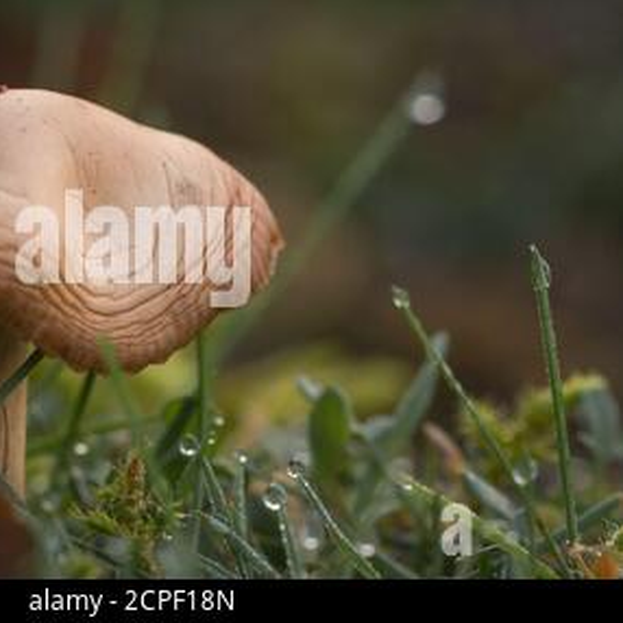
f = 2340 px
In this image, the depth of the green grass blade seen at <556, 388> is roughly 0.197 m.
